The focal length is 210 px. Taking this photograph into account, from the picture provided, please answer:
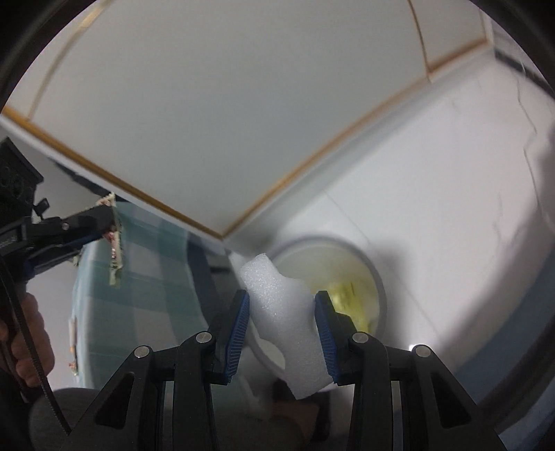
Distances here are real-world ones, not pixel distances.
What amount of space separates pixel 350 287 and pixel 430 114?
0.589 meters

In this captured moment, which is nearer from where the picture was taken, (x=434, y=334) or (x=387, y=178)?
(x=434, y=334)

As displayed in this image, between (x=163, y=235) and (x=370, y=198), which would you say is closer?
(x=163, y=235)

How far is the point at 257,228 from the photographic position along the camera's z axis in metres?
0.556

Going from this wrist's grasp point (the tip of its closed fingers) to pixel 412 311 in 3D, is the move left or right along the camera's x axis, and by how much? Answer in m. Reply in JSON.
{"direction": "right", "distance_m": 0.258}

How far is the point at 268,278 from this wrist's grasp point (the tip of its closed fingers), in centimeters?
1.7

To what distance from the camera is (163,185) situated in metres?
0.355

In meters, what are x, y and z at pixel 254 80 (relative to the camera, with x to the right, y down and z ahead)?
(-0.047, -0.269, 0.283)

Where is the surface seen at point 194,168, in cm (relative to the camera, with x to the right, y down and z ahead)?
(-16.7, -13.6, 36.3)

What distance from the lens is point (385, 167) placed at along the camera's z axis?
493 millimetres

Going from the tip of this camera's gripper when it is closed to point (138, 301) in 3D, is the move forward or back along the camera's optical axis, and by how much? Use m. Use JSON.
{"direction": "forward", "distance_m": 0.152}

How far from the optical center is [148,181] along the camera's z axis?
13.13 inches

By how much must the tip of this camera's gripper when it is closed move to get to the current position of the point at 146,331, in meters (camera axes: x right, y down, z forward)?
(-0.209, 0.102, 0.127)

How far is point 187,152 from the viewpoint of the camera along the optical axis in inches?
13.06

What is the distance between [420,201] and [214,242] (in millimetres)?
513

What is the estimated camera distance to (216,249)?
609 mm

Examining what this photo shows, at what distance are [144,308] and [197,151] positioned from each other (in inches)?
11.35

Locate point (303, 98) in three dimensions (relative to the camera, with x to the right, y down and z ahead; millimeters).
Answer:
(40, -273, 344)

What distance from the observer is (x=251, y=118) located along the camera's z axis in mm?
337

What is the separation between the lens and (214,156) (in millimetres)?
367

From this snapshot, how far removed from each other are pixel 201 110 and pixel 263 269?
0.990ft

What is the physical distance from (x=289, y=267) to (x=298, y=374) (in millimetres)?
235

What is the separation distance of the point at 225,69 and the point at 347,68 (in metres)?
0.241

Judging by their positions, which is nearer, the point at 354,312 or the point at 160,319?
the point at 160,319

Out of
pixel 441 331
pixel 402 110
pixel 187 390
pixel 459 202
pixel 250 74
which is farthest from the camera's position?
pixel 402 110

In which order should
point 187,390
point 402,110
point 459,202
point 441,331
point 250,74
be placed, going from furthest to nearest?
1. point 402,110
2. point 459,202
3. point 441,331
4. point 250,74
5. point 187,390

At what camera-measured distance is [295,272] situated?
0.362 meters
